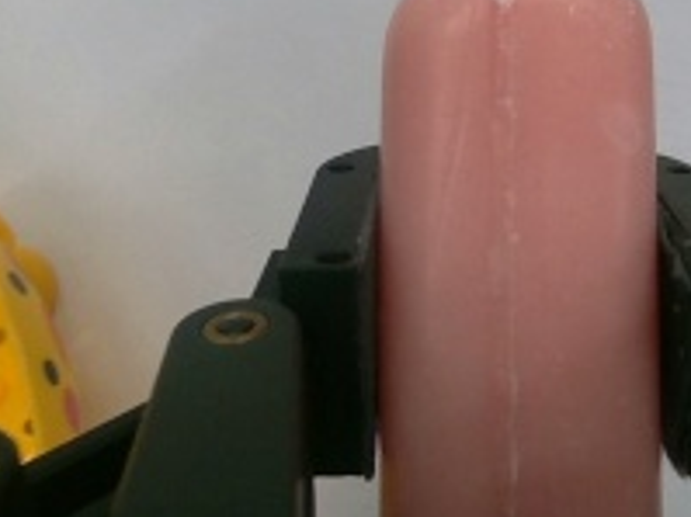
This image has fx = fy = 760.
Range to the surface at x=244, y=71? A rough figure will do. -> 23 cm
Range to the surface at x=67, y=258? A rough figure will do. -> 22 cm
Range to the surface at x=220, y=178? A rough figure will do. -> 22 cm
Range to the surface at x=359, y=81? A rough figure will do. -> 22 cm
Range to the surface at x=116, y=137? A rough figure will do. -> 23 cm
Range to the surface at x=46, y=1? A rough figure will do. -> 24 cm
